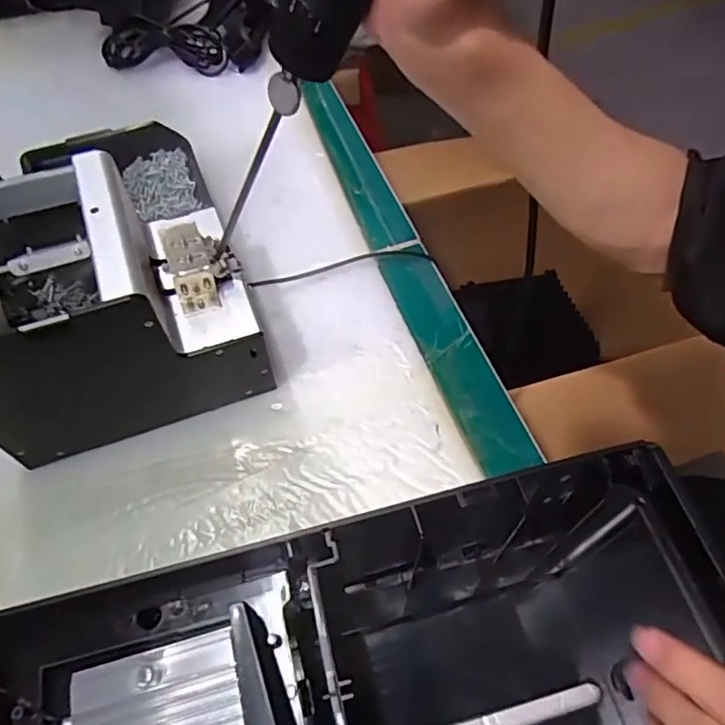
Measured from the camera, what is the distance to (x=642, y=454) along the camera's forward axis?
10.44 inches

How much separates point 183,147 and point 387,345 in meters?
0.256

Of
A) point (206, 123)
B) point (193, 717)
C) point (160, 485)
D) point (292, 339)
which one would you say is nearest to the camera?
point (193, 717)

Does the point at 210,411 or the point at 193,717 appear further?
the point at 210,411

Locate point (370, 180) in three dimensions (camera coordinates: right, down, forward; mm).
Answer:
(8, -173, 560)

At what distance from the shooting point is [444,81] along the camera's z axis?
0.865 feet

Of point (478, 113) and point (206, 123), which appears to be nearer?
point (478, 113)

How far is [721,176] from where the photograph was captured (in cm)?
32.1

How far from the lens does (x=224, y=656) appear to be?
0.835ft

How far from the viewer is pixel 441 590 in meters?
0.349

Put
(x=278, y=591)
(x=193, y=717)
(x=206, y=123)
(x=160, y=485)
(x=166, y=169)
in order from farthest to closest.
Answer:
1. (x=206, y=123)
2. (x=166, y=169)
3. (x=160, y=485)
4. (x=278, y=591)
5. (x=193, y=717)

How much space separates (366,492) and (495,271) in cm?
93.0

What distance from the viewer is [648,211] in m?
0.336

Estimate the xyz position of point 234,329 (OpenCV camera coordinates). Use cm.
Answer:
(-8.3, -2.1, 37.9)

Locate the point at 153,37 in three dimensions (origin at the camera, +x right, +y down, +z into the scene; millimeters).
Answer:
(-220, -342, 626)

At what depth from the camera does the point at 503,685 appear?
1.080ft

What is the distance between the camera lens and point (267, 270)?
497mm

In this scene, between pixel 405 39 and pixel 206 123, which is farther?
pixel 206 123

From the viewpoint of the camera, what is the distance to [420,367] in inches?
17.56

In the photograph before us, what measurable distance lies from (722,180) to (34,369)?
397 millimetres

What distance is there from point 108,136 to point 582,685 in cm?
53.8

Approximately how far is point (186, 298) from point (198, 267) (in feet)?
0.077

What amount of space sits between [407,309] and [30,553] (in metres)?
0.322
